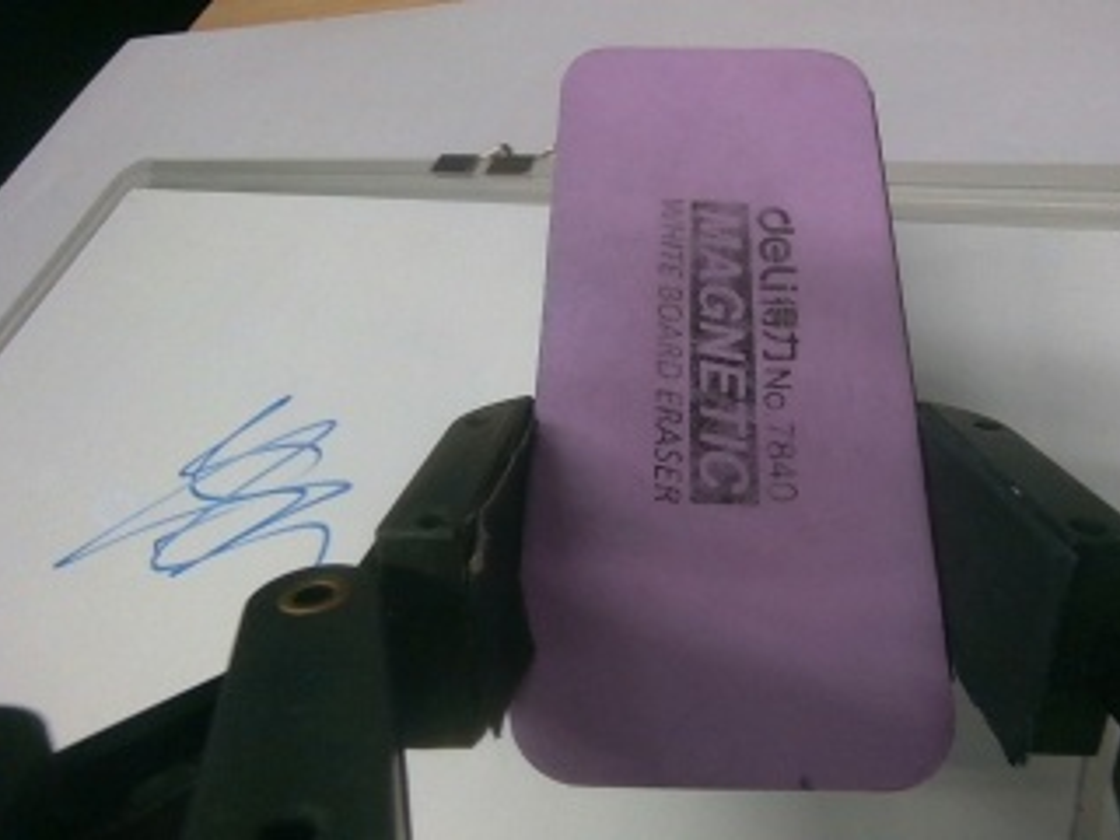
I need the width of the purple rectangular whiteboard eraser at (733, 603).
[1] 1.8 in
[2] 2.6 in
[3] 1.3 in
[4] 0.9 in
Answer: [1] 1.8 in
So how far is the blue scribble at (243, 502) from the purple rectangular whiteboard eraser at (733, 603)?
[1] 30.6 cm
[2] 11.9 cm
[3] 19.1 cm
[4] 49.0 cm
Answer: [3] 19.1 cm
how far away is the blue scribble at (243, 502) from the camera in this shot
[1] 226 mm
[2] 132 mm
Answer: [1] 226 mm
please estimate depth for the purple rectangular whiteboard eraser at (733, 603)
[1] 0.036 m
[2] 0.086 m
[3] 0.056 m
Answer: [2] 0.086 m
